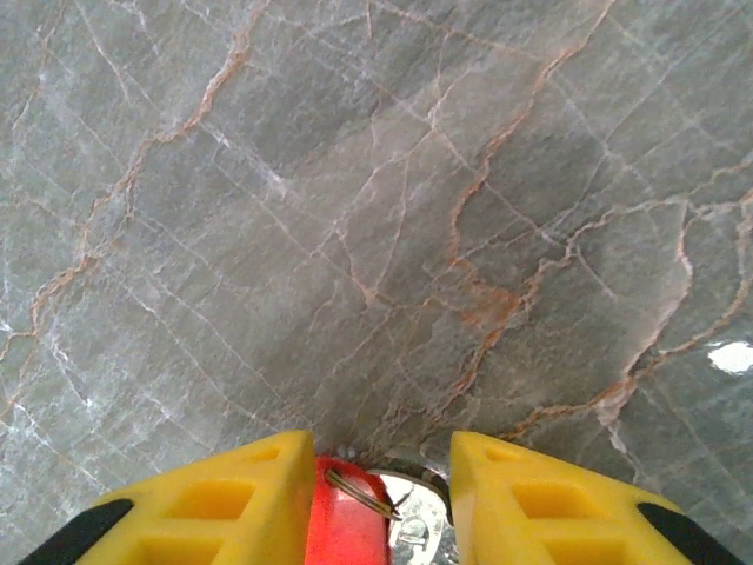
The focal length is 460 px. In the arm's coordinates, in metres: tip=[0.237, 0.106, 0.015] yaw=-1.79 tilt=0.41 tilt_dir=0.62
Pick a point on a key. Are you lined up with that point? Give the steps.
Key: pixel (347, 518)
Spot straight below the gripper: (387, 444)
Offset right in the picture ≈ -0.008 m
Offset up in the picture ≈ -0.016 m
Picture right, in the arm's axes = (cos(yaw), sin(yaw)) = (cos(-1.79), sin(-1.79)) = (-0.217, -0.976)
Picture up, in the arm's axes = (-sin(yaw), cos(yaw)) = (0.976, -0.217)
Move = offset right × picture right + offset up × picture up = -0.008 × (-0.217, -0.976) + (-0.016) × (0.976, -0.217) = (-0.014, 0.011) m
New position = tip + move = (0.237, 0.106) + (-0.014, 0.011) = (0.223, 0.117) m
Length of the move = √((-0.014)² + 0.011²) = 0.018 m
Lined up (within 0.02 m)? 0.018 < 0.02, so yes
